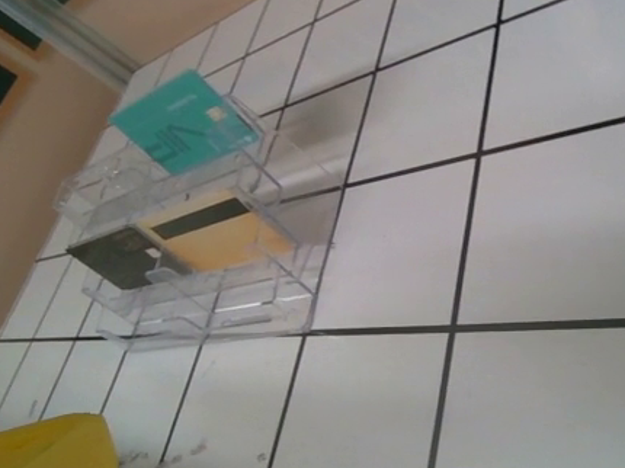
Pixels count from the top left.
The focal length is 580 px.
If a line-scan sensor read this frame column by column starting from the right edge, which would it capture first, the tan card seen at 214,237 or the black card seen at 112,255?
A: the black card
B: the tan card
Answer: B
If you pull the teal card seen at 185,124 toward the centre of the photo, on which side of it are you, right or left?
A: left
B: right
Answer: B
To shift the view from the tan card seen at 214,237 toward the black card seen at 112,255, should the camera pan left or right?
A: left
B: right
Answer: A
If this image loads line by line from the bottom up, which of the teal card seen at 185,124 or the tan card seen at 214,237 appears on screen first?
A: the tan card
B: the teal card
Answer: A
